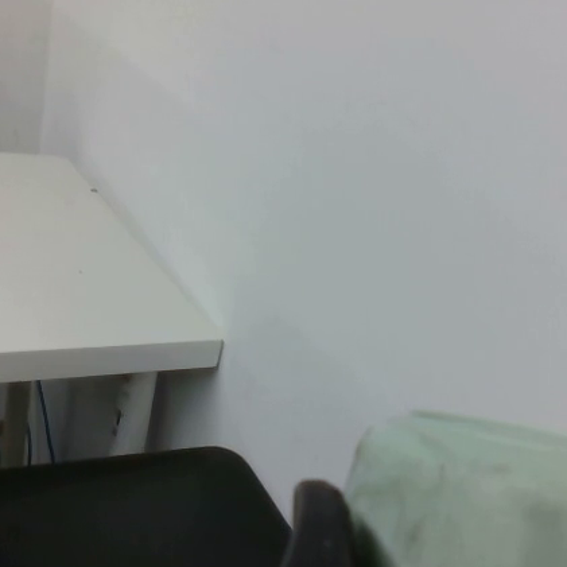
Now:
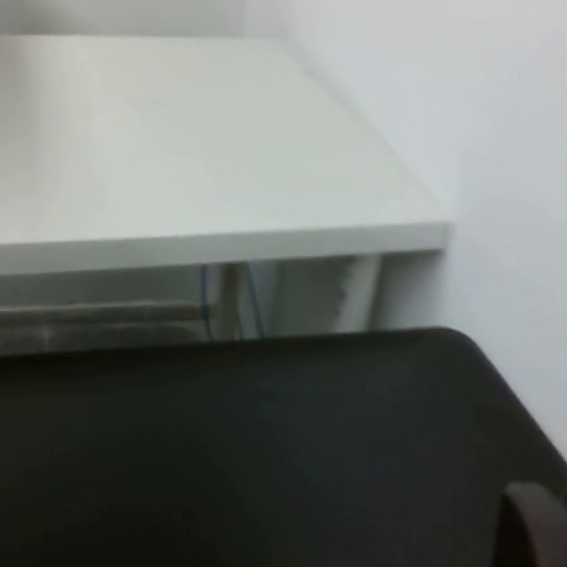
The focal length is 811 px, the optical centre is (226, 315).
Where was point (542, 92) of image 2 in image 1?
[291, 219]
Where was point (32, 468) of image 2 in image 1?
out of view
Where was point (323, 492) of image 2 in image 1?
out of view
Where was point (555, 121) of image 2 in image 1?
[304, 247]
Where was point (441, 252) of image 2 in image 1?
[214, 370]
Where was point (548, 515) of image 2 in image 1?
on the gripper
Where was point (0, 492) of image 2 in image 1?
out of view
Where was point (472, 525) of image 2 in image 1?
out of view
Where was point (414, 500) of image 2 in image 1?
out of view
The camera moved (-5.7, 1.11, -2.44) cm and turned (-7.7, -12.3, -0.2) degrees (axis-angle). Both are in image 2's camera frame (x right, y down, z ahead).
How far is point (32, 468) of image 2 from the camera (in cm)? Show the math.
Same point in image 1: out of view, so can't triangulate
Depth by eye ~ 63.9 cm
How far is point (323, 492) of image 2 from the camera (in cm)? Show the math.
Same point in image 1: out of view, so can't triangulate
Depth by eye ~ 64.8 cm
